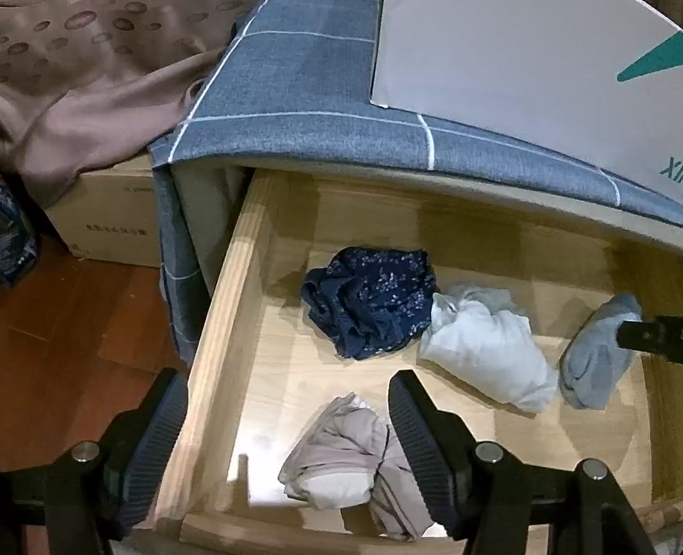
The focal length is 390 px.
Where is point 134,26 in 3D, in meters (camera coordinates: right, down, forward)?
(-0.286, -0.368, 0.414)

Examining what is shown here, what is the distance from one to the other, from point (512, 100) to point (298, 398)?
23.0 cm

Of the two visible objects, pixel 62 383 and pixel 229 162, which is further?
pixel 62 383

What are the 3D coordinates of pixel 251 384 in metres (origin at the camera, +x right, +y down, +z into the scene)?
(-0.060, 0.074, 0.253)

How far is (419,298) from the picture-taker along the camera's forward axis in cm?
26.5

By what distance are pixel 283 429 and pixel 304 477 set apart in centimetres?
6.6

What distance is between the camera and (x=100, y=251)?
626mm

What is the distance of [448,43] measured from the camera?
0.168 m

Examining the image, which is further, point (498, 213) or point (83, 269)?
point (83, 269)

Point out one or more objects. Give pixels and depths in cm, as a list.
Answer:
- cardboard box (104, 213): 52.8 cm
- wooden floor (29, 371): 51.5 cm
- wooden drawer (224, 314): 20.0 cm
- white XINCCI shoe box (545, 68): 16.6 cm
- blue checked cloth (293, 87): 20.9 cm

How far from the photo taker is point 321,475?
179mm

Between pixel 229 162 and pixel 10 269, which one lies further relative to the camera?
pixel 10 269

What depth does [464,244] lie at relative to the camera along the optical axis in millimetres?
344

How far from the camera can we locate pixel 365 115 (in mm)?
194

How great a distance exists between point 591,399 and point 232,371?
27.1cm

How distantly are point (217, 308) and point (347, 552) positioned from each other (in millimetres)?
142

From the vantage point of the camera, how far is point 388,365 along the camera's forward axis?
274mm

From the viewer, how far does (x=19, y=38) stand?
351 millimetres
